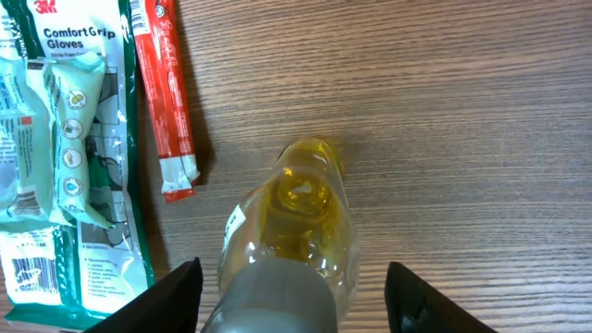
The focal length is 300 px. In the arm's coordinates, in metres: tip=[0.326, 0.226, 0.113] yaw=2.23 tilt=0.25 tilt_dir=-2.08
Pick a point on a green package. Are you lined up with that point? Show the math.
Green package: pixel (77, 267)
Going straight down, the gripper lands at: (311, 180)
Error right in the picture ~ -0.190 m
Error up in the picture ~ -0.077 m
Picture right, in the arm's axes = (cos(yaw), sin(yaw)) = (cos(2.23), sin(2.23)) = (-0.612, 0.790)
Picture up, in the arm's axes = (-sin(yaw), cos(yaw)) = (-0.790, -0.612)
Move = error right * picture right + error up * picture up = -0.190 * (-0.612, 0.790) + (-0.077) * (-0.790, -0.612) = (0.177, -0.103) m
Target = tip + move = (0.326, 0.226) + (0.177, -0.103) = (0.503, 0.123) m
Length of the move = sqrt(0.177**2 + (-0.103)**2) = 0.205 m
Lined up (within 0.02 m)? 0.205 >= 0.02, so no
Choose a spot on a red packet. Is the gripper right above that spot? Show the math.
Red packet: pixel (165, 60)
Going straight down, the gripper lands at: (311, 180)
Error right in the picture ~ -0.097 m
Error up in the picture ~ 0.082 m
Picture right, in the arm's axes = (cos(yaw), sin(yaw)) = (cos(2.23), sin(2.23)) = (-0.612, 0.790)
Picture up, in the arm's axes = (-sin(yaw), cos(yaw)) = (-0.790, -0.612)
Move = error right * picture right + error up * picture up = -0.097 * (-0.612, 0.790) + 0.082 * (-0.790, -0.612) = (-0.005, -0.127) m
Target = tip + move = (0.326, 0.226) + (-0.005, -0.127) = (0.321, 0.099) m
Length of the move = sqrt((-0.005)**2 + (-0.127)**2) = 0.127 m
Lined up (within 0.02 m)? 0.127 >= 0.02, so no
